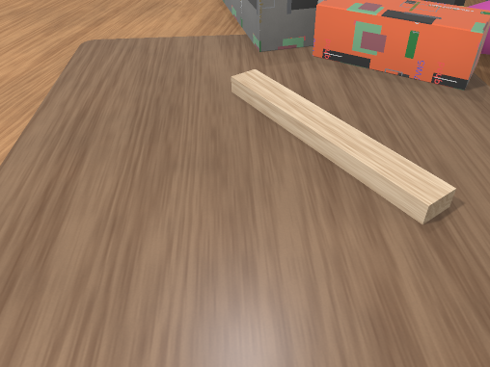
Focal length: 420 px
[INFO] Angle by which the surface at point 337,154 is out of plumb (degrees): 0 deg
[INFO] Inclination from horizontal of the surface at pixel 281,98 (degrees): 0 deg
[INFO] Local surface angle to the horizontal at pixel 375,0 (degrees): 0 deg
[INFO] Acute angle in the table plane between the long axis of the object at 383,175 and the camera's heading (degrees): 33 deg
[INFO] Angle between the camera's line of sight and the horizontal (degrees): 40 deg
